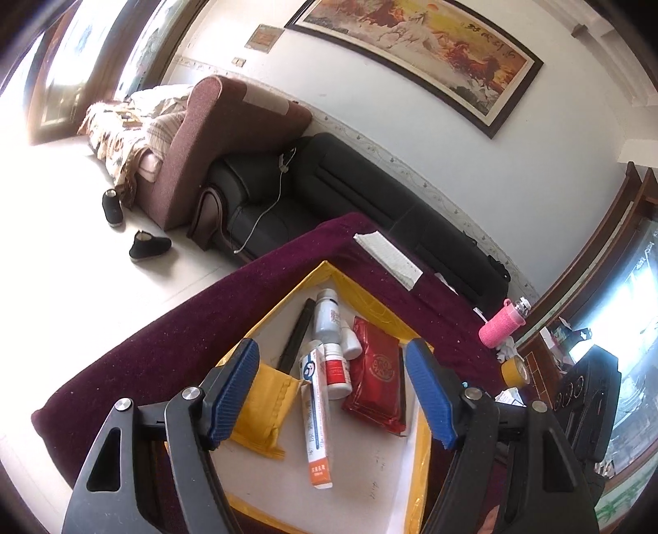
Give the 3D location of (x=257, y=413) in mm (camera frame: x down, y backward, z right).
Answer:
(104, -168, -56)

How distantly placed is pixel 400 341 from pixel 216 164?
1232 millimetres

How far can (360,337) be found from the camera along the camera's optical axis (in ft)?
1.055

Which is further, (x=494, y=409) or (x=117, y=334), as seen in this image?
(x=117, y=334)

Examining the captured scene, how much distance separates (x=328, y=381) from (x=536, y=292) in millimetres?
2204

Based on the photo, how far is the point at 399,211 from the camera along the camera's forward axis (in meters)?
1.520

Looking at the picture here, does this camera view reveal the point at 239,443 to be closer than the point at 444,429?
No

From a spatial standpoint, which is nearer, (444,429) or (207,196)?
(444,429)

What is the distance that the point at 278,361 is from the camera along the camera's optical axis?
243 mm

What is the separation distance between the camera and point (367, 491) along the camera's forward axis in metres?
0.180

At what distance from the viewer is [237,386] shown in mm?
83

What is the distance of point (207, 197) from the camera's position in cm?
120.0

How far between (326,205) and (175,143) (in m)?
0.949

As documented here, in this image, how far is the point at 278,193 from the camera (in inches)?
53.40

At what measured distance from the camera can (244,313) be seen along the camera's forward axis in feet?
0.860

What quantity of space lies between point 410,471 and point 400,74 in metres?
2.035

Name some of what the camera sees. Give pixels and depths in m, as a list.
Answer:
- red packet (381, 378): 0.277 m
- small white bottle (352, 343): 0.295 m
- tape roll (515, 371): 0.543 m
- yellow packet (265, 404): 0.174 m
- folded white paper (389, 258): 0.639 m
- pink bottle (502, 326): 0.604 m

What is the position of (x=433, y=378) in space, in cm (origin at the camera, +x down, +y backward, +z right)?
(3.7, -8.3, 3.8)
